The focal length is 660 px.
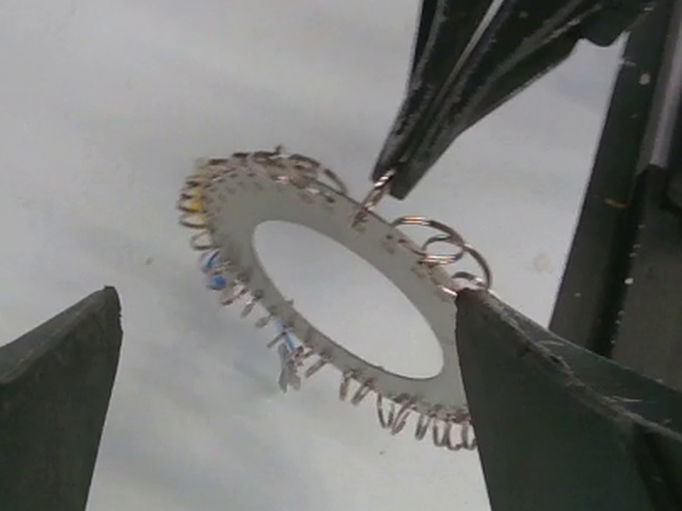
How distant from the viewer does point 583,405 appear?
9.0cm

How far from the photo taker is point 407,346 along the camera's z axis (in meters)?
0.413

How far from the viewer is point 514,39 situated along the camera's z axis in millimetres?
159

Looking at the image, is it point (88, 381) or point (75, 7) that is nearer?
point (88, 381)

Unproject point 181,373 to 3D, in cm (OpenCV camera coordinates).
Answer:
(-9.3, 6.9, 38.2)

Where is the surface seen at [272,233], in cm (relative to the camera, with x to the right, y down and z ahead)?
(-4.5, -1.4, 42.4)

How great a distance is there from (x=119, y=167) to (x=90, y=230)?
0.047m

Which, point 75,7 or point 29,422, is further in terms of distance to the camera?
point 75,7

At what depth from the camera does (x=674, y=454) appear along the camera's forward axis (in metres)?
0.070

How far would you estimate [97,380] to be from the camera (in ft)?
0.425

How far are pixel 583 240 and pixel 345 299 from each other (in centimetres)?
17.7

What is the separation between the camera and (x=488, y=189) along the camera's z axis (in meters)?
0.465

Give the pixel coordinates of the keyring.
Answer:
(247,220)

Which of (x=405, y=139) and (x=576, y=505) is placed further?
(x=405, y=139)

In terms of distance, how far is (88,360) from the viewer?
124 millimetres

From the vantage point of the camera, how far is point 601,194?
487 millimetres

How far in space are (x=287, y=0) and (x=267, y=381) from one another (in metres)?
0.291

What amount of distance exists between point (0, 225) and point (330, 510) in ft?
0.858
